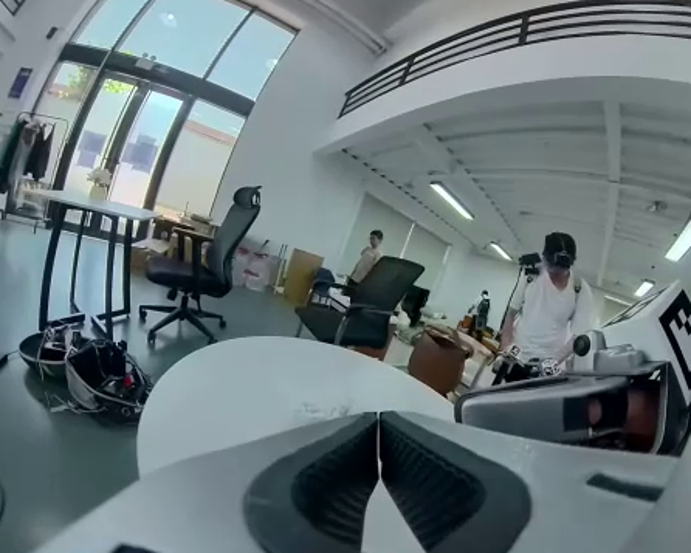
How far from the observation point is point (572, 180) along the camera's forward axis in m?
1.78

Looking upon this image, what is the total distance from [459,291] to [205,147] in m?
5.76

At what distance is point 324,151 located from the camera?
12.326 feet

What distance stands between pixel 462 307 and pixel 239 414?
5.51 metres

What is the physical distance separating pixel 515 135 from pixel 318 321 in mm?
2605

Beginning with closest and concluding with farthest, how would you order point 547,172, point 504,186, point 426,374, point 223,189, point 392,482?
point 392,482 → point 426,374 → point 547,172 → point 504,186 → point 223,189

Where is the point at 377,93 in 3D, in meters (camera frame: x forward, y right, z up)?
(3.060, 0.407, 2.773)

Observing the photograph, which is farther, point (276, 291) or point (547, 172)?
point (276, 291)

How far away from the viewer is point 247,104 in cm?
337.1

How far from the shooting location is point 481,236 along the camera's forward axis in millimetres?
4933

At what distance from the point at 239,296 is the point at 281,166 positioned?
2257 millimetres

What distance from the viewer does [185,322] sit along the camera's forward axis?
1.74 metres

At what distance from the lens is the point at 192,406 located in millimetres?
227

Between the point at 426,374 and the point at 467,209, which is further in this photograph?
the point at 467,209

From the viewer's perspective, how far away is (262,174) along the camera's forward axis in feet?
11.93

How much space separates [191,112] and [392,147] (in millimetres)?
3253

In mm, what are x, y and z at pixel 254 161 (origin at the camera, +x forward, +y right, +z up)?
(3553, -1477, 1851)

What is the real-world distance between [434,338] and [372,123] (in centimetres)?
261.4

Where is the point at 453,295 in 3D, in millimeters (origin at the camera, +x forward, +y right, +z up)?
(5153, 2543, -419)

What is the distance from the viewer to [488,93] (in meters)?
1.35

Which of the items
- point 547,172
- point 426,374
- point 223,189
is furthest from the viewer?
point 223,189

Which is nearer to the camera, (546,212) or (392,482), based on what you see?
(392,482)

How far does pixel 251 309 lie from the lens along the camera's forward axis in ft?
8.48
